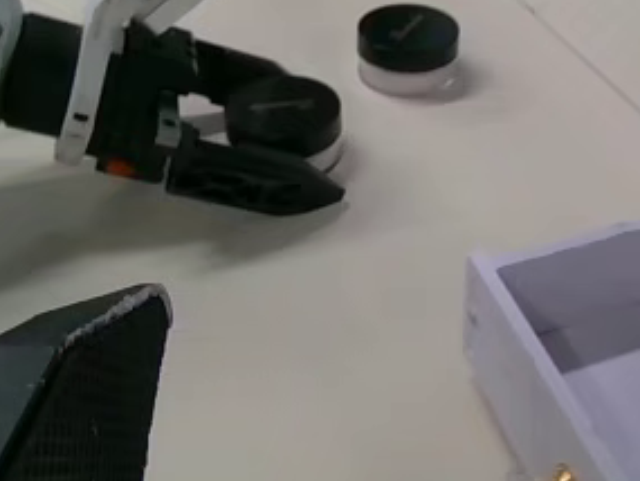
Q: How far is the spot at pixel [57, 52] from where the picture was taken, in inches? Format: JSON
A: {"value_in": 13.7}
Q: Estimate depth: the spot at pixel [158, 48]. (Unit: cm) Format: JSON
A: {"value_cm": 35.3}
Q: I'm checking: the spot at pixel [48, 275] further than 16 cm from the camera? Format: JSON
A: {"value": true}
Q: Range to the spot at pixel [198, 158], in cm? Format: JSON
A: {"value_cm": 36.0}
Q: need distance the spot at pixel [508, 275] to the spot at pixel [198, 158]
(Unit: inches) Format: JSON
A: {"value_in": 5.6}
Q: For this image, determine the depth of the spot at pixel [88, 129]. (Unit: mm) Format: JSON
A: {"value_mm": 348}
